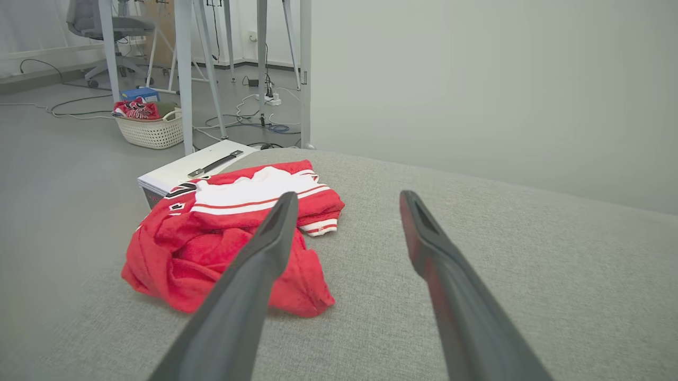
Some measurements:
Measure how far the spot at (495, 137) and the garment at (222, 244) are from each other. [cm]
64.3 centimetres
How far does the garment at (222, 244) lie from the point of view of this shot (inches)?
10.0 inches
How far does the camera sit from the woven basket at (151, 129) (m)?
1.139 metres
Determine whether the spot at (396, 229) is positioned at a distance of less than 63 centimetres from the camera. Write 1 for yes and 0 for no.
1
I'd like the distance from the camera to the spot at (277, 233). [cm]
8.2 centimetres
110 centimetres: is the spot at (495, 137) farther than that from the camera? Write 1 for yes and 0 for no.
0
